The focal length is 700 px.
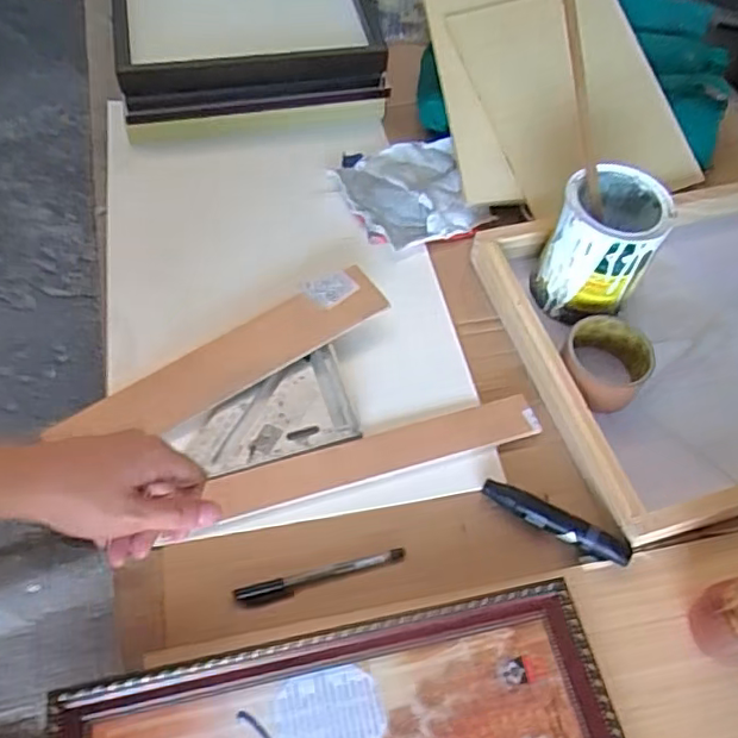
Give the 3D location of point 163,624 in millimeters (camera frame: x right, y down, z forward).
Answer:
(-161, 200, 549)

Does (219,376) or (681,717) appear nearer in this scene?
(681,717)

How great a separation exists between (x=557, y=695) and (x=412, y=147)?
0.631 metres

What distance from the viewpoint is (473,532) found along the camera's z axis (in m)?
0.615

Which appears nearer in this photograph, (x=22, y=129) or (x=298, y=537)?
(x=298, y=537)

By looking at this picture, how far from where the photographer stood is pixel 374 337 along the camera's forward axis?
0.717 meters

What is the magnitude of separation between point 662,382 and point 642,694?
0.305 metres

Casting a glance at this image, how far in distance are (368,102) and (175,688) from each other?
71.7 centimetres

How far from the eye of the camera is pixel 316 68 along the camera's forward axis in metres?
0.866

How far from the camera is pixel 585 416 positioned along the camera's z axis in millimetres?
631

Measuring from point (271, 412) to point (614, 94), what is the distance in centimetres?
71.7

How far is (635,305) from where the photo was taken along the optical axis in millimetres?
762

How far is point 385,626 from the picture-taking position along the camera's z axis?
535mm

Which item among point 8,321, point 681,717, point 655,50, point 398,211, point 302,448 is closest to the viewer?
point 681,717

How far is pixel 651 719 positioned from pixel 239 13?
1.000 metres

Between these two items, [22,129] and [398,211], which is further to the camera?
[22,129]

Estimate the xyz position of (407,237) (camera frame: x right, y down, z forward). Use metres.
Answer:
(0.044, -0.149, 0.790)

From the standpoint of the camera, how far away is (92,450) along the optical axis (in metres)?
0.445

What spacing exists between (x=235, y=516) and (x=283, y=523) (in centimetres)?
4.3

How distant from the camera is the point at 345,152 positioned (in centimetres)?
88.0

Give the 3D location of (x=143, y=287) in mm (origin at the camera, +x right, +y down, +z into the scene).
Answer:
(-243, -88, 753)

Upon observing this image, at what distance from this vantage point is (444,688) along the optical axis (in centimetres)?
52.6

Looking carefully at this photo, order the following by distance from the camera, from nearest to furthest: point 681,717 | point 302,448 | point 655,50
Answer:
point 681,717
point 302,448
point 655,50
